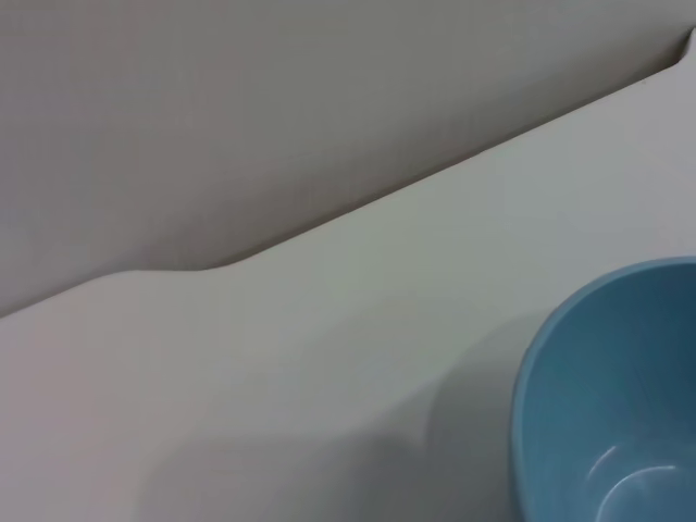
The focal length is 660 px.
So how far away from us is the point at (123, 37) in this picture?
23.0 cm
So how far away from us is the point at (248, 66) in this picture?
26.6 cm
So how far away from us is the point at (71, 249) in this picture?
28.4 cm
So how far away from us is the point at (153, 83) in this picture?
24.9 cm
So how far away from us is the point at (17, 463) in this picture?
24.5 cm
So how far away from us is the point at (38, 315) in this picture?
28.7 cm
